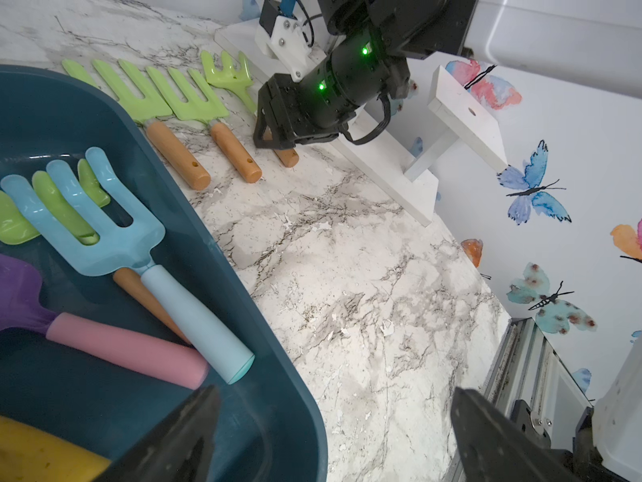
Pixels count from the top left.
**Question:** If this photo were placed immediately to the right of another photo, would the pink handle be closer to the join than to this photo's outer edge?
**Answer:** Yes

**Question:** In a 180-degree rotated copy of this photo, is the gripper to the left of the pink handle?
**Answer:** Yes

